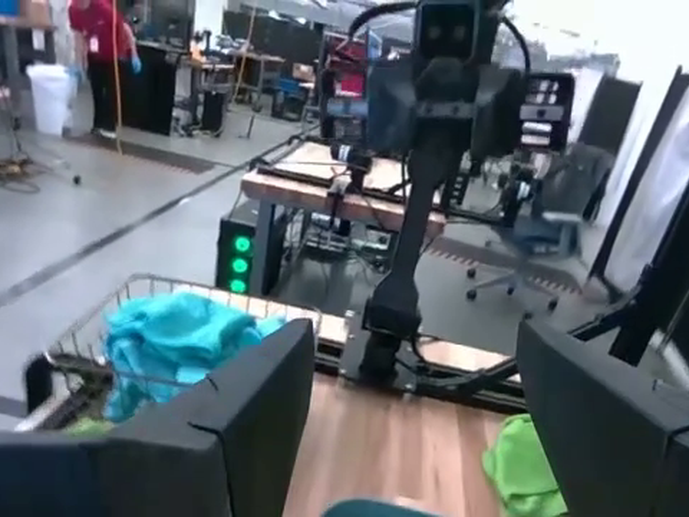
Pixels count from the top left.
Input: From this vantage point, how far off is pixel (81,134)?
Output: 511.0cm.
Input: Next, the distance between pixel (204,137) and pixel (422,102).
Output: 596.9cm.
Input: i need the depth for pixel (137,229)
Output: 328.7cm.
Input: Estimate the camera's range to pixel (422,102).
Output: 34.4cm.
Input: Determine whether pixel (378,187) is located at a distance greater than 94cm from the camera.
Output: Yep.
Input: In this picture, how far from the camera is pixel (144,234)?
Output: 320.7cm.
